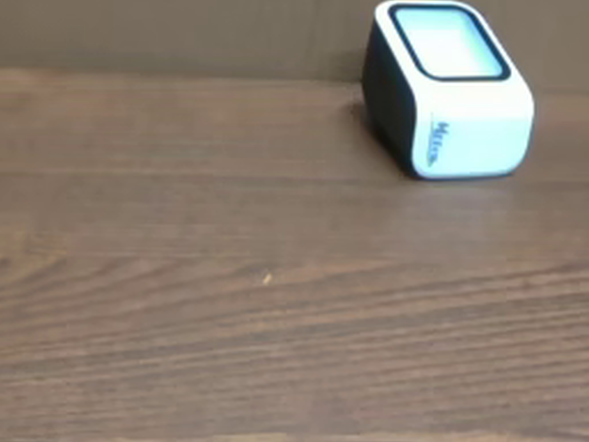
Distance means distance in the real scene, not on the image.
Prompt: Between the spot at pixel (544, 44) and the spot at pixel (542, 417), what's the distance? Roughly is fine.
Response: roughly 0.42 m

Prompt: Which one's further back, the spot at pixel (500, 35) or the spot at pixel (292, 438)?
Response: the spot at pixel (500, 35)

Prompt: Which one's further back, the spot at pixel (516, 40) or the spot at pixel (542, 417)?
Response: the spot at pixel (516, 40)

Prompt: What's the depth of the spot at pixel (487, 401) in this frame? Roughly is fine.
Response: roughly 0.35 m

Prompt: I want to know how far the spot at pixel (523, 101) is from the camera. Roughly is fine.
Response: roughly 0.52 m

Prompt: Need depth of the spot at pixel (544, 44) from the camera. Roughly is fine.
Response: roughly 0.67 m

